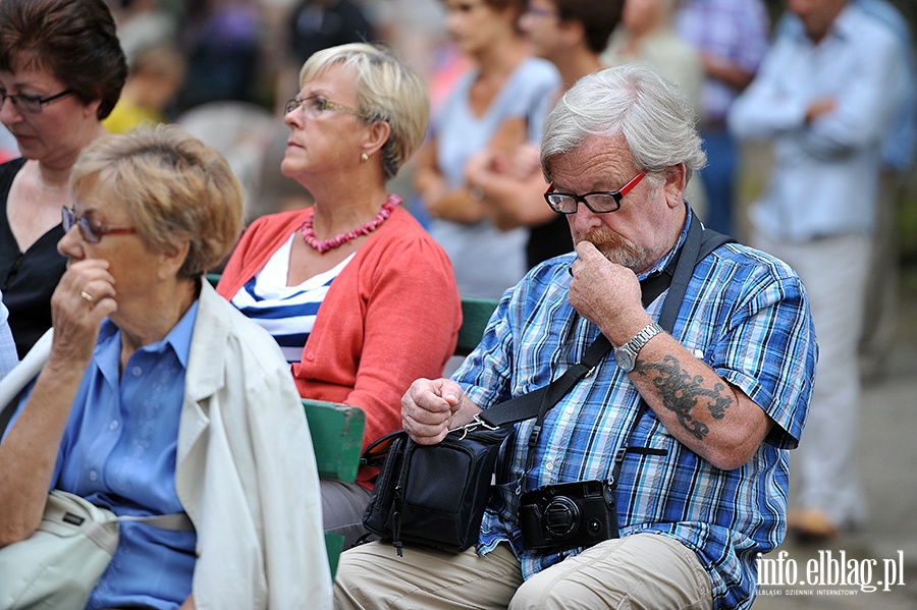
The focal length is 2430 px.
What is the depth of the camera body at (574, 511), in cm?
567.2
